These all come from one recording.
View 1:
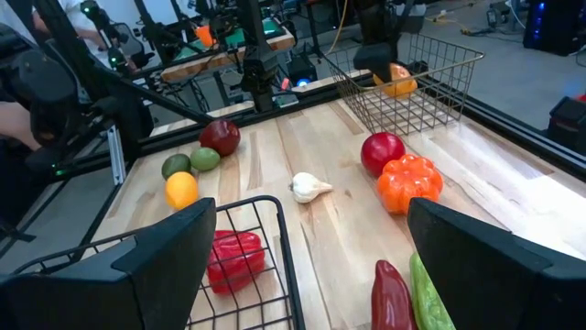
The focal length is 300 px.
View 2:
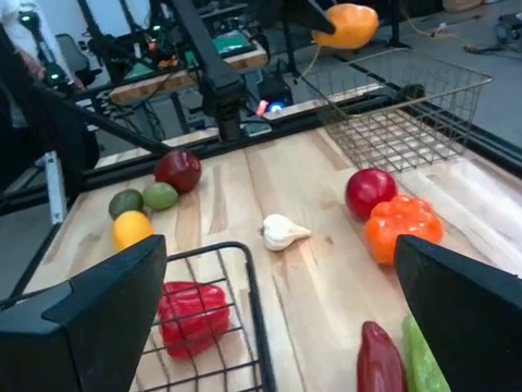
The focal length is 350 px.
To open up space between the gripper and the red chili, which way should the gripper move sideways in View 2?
Left

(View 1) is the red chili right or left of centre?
Right

